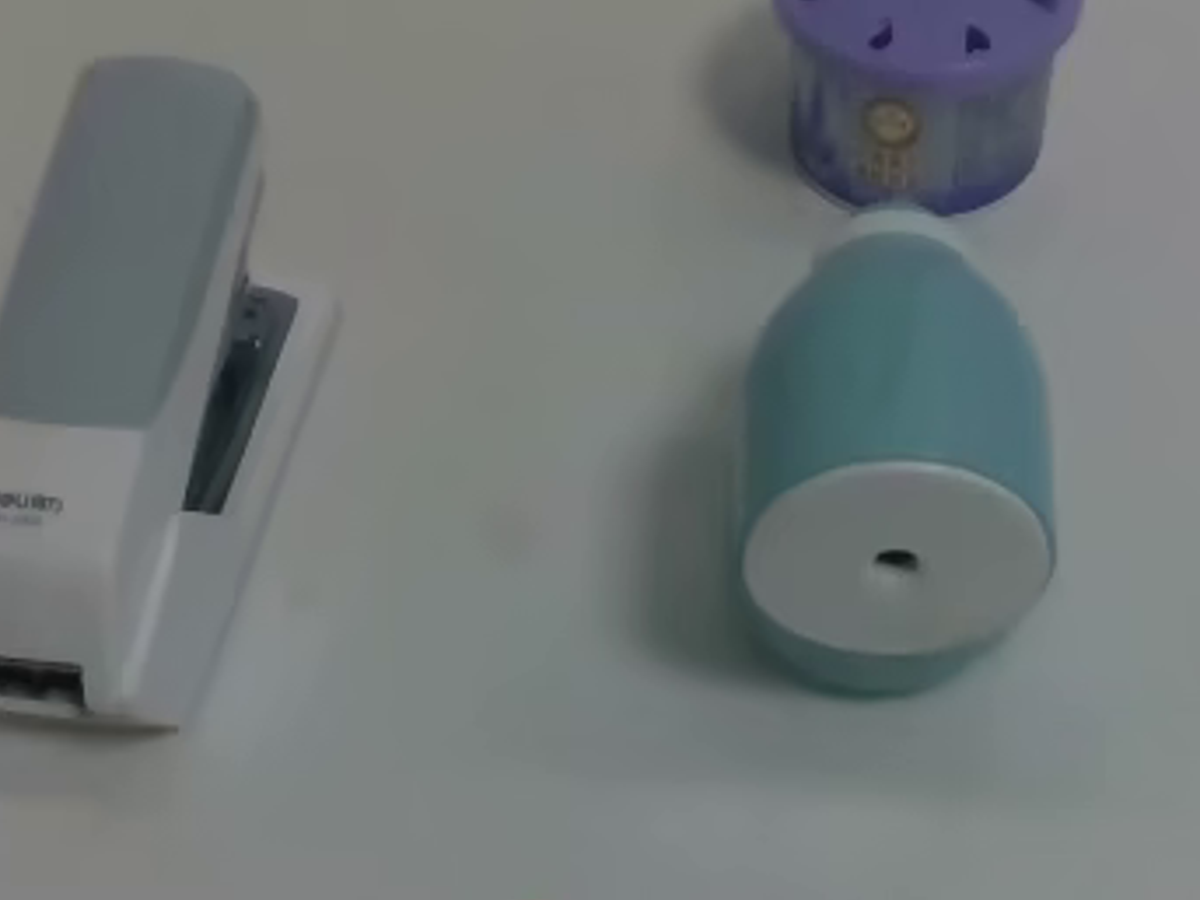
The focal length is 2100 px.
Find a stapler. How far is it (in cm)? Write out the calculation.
Location: (120, 386)
Edge pixels: (42, 721), (241, 82)
Apparent size = √((241 - 42)² + (721 - 82)²) = 669 px
Real size ≈ 14.1 cm
Distance from the camera = focal length × real size / apparent size = 2100 × 14.1 / 669 = 44.3 cm
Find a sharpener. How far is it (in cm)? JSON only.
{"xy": [897, 467], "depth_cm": 38.2}
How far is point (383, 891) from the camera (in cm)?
42.6
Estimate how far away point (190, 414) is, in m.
0.44
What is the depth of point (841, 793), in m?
0.44
